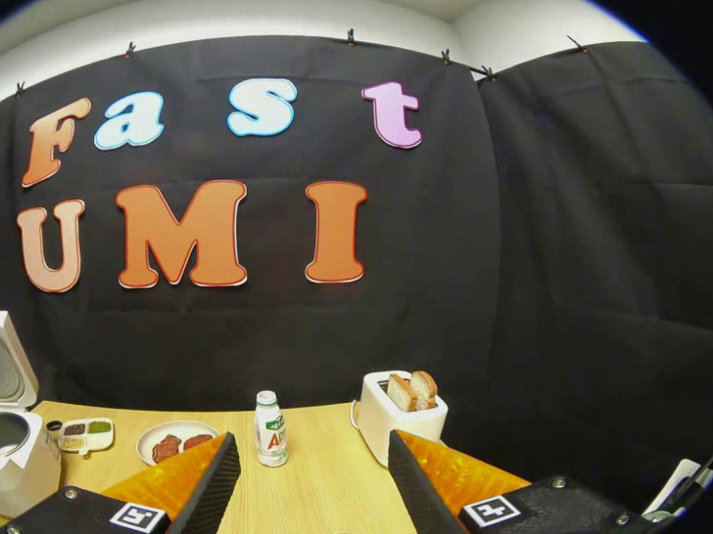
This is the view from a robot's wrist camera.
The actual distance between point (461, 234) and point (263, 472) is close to 0.92 meters.
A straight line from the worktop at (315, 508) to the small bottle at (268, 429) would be 0.19 meters long.
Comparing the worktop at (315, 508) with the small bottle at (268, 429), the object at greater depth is the small bottle.
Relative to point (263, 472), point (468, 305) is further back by 0.53 meters.
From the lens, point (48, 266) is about 0.60 meters away.
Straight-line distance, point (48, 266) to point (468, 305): 1.35 meters.
